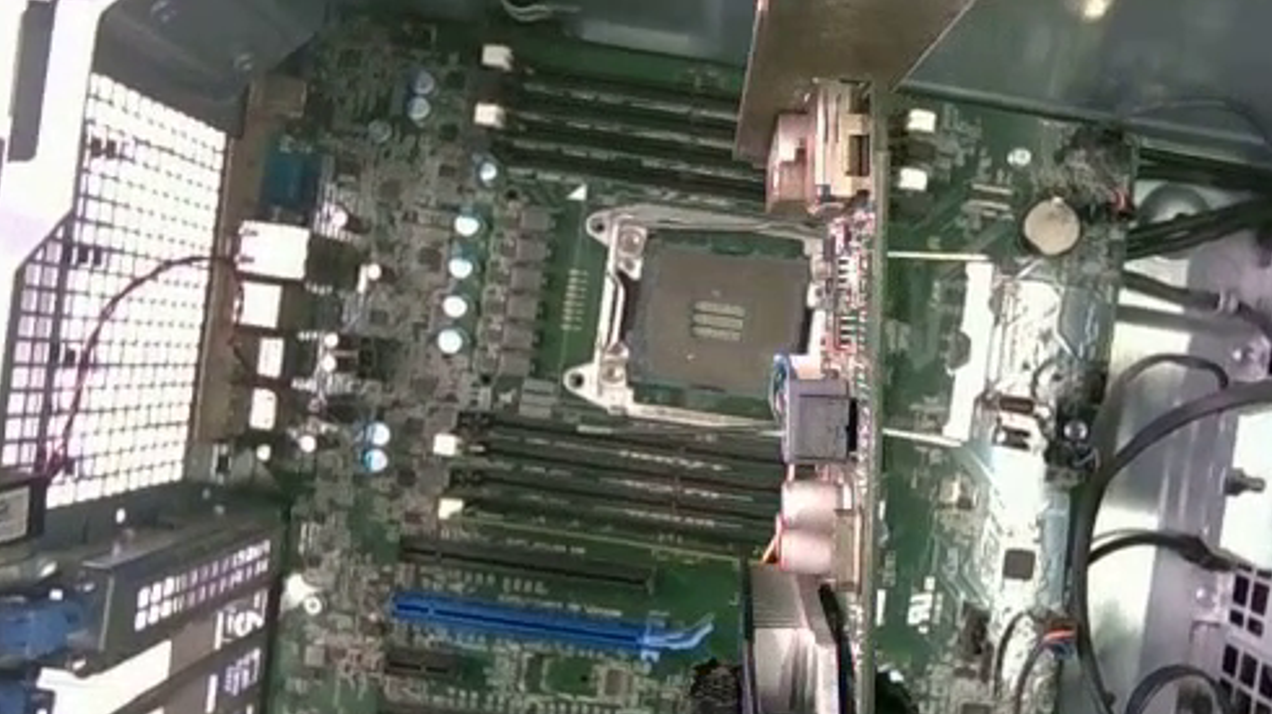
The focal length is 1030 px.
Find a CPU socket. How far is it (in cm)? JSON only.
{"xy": [709, 292], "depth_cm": 36.5}
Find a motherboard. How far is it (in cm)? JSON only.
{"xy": [525, 434], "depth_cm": 36.5}
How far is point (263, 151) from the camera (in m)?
0.346
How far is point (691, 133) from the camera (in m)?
0.364
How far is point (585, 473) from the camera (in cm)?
36.6
